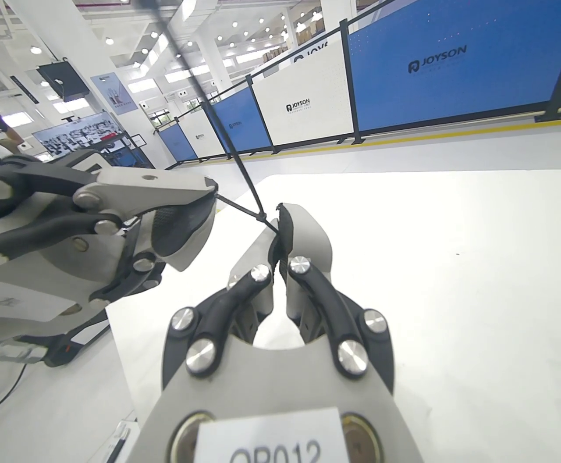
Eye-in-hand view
Using depth, how far is the spot at (326,184) from the spot at (492,94), in m?
=> 2.12
Estimate, in the real 3D scene, the distance from the spot at (135,70) to the spot at (278,130). Answer in m.
=> 4.66
I'd like to know how much farther the spot at (135,70) is than the spot at (506,412) from where the camera is. Answer in m.
=> 4.61
How far is the spot at (77,54) from where the picture was taken, in m?
=> 3.50
What depth would a depth sensor at the camera report for the spot at (492,94), in m?
=> 1.59
How far back from the lens is the spot at (326,184), in m?
=> 0.51
Please identify which of the spot at (260,52) and the spot at (278,130) is nearest the camera.
=> spot at (278,130)
